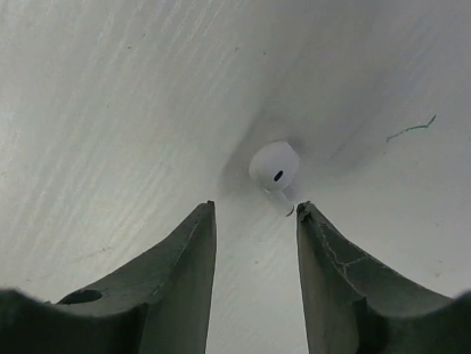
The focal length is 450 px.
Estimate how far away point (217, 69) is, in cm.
12.9
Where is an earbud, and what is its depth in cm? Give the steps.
Position in the image: (274, 166)
Edge pixels: (264, 191), (299, 161)
Size in pixels = √((299 - 264)² + (191 - 161)²) = 46 px
True size ≈ 1.7 cm
Distance from the camera = focal length × true size / size in pixels = 450 × 1.7 / 46 = 16.6 cm
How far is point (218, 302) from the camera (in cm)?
20.5
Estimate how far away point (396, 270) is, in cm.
19.2
